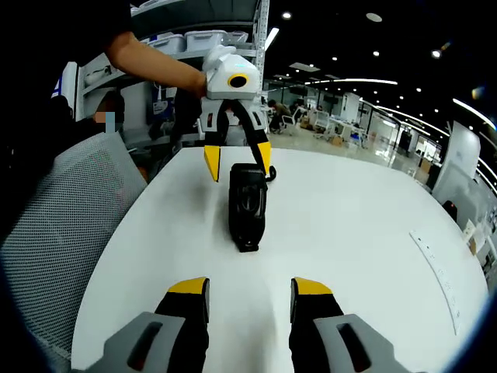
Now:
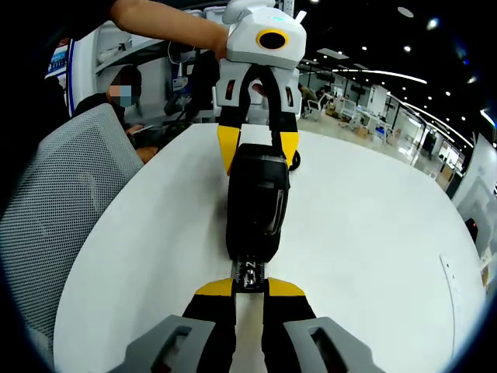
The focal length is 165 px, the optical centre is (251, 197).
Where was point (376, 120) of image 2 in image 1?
[350, 127]
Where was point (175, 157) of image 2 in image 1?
[173, 176]
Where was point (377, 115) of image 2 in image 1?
[350, 122]
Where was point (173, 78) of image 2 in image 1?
[153, 101]
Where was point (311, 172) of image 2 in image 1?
[288, 182]
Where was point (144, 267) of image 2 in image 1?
[167, 258]
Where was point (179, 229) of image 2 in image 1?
[191, 228]
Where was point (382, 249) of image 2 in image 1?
[350, 230]
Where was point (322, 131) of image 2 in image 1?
[297, 145]
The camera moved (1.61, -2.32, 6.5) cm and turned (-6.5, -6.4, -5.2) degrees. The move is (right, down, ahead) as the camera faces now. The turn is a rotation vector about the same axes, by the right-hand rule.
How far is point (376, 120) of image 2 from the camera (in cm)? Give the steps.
Same point in image 1: (350, 127)
Lens distortion: too large to triangulate
Depth by eye ≈ 298.5 cm
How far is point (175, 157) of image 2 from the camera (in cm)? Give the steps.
Same point in image 1: (173, 176)
Lens distortion: too large to triangulate
Depth by eye ≈ 28.4 cm
